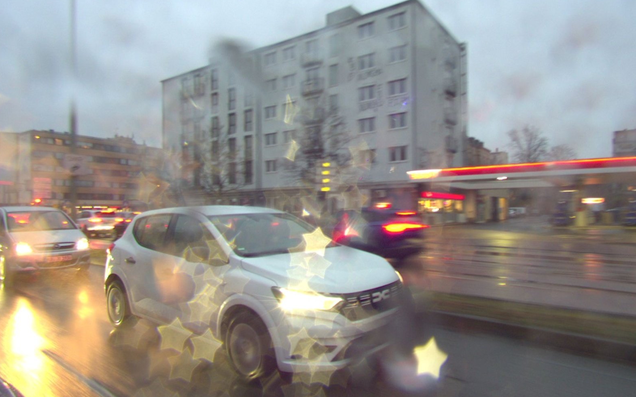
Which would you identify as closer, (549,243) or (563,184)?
(549,243)

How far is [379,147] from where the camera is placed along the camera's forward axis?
3478cm

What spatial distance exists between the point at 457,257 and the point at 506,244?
23.1ft

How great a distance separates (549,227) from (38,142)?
1256 inches

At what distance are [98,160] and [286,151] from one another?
27.3 metres

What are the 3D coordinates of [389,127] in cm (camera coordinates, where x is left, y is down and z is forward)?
(-610, -591, 3431)

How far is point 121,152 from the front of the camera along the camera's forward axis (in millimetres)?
14973

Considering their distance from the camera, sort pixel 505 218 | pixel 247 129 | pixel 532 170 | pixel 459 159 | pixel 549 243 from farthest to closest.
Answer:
pixel 505 218 → pixel 247 129 → pixel 459 159 → pixel 532 170 → pixel 549 243

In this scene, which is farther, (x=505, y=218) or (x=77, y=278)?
(x=505, y=218)

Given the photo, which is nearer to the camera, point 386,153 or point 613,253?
point 613,253

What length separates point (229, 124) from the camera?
46.8 metres

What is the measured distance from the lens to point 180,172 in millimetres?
44415

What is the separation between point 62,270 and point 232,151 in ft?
123

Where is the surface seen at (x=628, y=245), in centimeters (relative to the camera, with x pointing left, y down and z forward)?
(-1341, 199, 1672)

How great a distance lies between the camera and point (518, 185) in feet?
125

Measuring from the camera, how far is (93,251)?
1316 centimetres

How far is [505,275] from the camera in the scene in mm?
9257

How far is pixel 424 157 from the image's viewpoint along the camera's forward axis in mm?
33998

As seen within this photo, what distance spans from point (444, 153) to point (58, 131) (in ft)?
104

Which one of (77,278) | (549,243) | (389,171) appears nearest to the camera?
(77,278)

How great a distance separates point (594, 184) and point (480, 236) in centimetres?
1717

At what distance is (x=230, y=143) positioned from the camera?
134 ft

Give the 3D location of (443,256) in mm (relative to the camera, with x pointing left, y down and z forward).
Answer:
(-4406, 1964, 13882)
